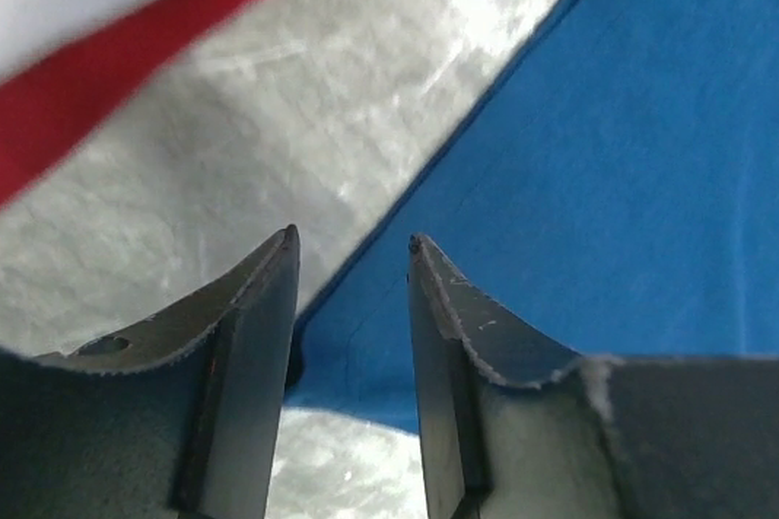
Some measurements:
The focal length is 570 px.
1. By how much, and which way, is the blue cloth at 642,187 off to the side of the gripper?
Right: 121 mm
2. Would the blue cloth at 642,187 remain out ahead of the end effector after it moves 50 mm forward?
Yes
